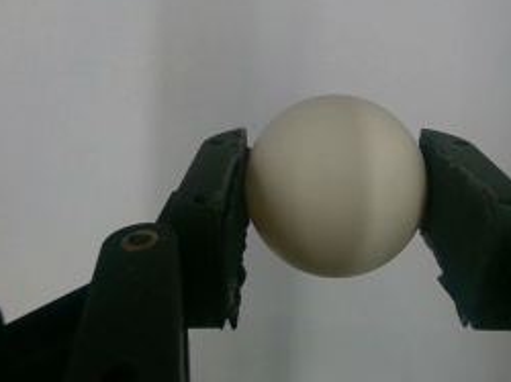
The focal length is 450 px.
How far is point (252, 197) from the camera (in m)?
0.084
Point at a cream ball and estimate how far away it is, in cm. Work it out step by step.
Position in the image: (336, 188)
Opposite edges: (246, 185), (426, 185)
Span in pixels = 426 - 246 = 180 px
Actual span ≈ 3.3 cm
Depth = focal length × actual span / span in pixels = 450 × 3.3 / 180 = 8.2 cm
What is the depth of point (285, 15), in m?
0.297
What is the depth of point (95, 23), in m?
0.330
